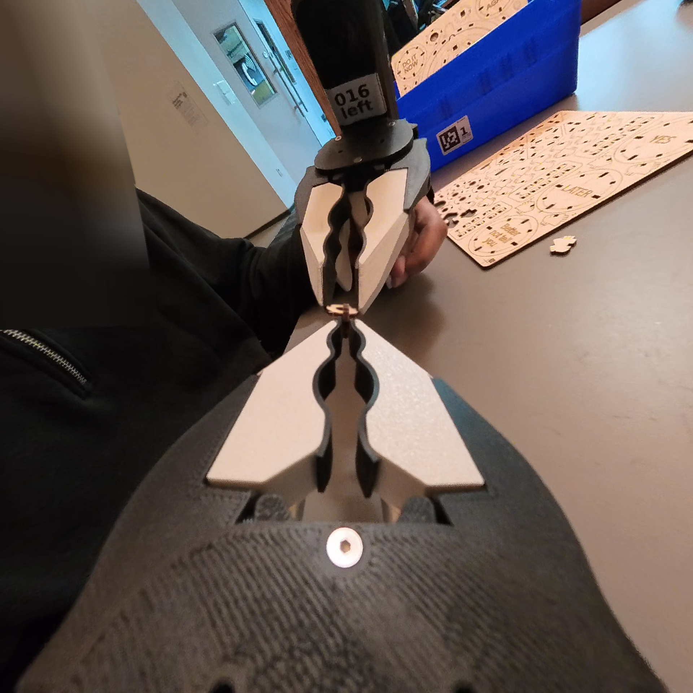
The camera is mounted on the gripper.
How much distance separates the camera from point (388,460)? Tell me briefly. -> The camera sees point (388,460) at a depth of 2.7 inches.
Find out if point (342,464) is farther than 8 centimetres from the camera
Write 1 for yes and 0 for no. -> 1
